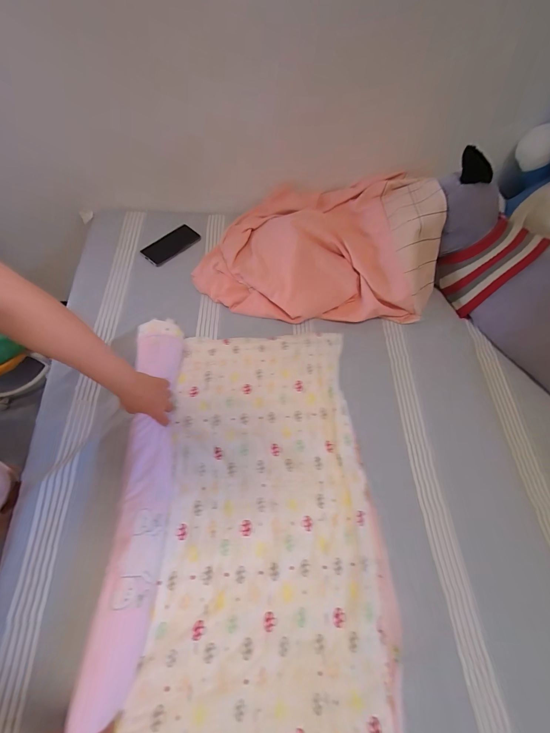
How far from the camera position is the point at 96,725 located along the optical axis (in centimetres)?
37.4

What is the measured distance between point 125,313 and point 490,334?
1.039 meters

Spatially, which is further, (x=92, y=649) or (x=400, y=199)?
(x=400, y=199)

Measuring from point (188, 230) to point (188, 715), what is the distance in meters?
1.005

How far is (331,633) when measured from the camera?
47.6cm

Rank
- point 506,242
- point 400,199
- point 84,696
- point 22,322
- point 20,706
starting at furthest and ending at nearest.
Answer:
point 400,199
point 506,242
point 20,706
point 84,696
point 22,322

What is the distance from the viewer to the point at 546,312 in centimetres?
68.9

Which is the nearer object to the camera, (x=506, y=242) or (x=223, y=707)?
(x=223, y=707)

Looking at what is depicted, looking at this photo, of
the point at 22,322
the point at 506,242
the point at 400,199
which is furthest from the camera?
the point at 400,199

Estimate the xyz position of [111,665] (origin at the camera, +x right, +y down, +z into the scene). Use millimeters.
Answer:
(-220, 405, 396)

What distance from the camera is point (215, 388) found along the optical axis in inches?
25.68

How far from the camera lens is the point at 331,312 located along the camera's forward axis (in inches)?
30.19

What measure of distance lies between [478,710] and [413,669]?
0.093 metres

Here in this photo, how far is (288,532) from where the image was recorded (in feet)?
1.750

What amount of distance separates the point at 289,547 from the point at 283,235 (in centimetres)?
71.6

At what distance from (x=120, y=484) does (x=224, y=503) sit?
0.611 ft

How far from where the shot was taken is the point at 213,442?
23.47 inches

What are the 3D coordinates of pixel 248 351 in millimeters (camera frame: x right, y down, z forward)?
(-62, -36, 693)

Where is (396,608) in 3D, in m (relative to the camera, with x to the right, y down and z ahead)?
(0.212, 0.423, 0.511)

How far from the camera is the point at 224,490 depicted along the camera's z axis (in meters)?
0.560

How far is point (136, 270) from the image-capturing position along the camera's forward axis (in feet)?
2.743

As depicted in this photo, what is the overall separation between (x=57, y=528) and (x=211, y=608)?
303 mm

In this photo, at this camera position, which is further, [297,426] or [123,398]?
[297,426]
